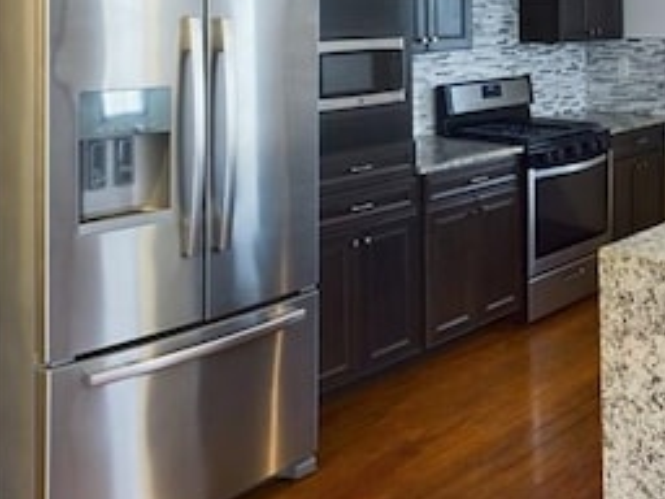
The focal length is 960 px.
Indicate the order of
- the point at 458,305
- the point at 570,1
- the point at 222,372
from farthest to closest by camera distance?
the point at 570,1, the point at 458,305, the point at 222,372

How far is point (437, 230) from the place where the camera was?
4.15 meters

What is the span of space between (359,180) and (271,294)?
0.85 metres

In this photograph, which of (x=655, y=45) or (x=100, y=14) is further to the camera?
(x=655, y=45)

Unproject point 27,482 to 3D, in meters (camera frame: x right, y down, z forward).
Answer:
(-0.78, 0.60, 2.80)

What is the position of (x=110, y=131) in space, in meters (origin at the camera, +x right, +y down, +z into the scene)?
(-0.58, -0.32, 2.71)

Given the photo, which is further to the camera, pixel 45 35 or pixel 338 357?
pixel 338 357

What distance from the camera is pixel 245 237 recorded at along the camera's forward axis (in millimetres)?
3007

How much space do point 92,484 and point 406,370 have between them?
167cm

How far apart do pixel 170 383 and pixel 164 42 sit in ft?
3.15

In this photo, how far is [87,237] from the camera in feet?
8.81

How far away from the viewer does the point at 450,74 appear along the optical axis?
4.97 meters

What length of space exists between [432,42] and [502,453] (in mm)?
2018

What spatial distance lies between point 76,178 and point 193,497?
1005 mm

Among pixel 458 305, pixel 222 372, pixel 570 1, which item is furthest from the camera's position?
pixel 570 1

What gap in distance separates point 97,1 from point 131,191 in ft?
1.74

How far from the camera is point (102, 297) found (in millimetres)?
2736

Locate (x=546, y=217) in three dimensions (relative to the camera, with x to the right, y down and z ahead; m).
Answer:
(1.04, -0.16, 4.58)

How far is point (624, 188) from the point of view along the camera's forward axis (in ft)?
16.7

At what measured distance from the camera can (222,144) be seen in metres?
2.86

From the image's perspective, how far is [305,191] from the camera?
124 inches

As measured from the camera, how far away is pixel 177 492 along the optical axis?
2.96 metres
